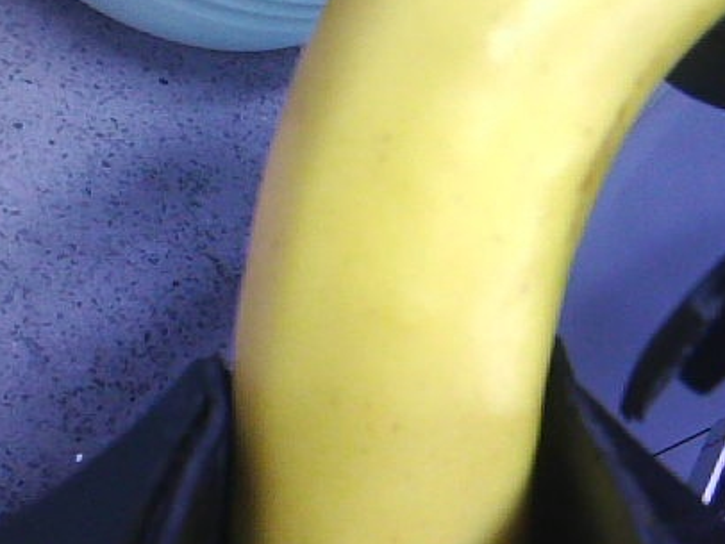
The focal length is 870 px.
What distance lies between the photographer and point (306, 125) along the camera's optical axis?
97 mm

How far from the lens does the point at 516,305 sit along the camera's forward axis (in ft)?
0.316

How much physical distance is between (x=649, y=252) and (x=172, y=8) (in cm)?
98.1

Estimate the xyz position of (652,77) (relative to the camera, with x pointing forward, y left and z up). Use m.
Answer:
(0.099, -0.033, 0.022)

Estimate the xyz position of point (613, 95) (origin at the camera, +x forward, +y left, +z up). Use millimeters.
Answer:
(95, -28, 20)

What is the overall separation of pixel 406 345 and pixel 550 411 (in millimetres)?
25

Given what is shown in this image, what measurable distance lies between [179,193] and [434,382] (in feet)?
0.749

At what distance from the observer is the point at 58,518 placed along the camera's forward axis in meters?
0.080

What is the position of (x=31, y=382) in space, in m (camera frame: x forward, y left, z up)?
(0.253, 0.093, -0.031)

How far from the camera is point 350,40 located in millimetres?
95

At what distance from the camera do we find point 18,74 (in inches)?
11.93

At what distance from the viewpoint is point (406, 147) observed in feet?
0.299

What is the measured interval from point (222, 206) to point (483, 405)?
0.750 ft

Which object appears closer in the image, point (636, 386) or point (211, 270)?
point (636, 386)

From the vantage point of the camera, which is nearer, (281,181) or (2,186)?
(281,181)

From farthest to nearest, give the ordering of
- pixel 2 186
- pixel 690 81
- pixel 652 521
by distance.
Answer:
pixel 2 186, pixel 690 81, pixel 652 521

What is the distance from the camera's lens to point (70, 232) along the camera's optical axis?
0.281 m

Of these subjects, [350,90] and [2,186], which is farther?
[2,186]

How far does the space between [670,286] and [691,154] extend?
0.195m

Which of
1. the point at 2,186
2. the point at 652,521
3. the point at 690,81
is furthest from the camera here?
the point at 2,186

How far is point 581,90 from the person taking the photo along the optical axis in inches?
3.64

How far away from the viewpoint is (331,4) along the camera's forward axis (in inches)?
3.94

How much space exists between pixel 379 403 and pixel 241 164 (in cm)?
24.2
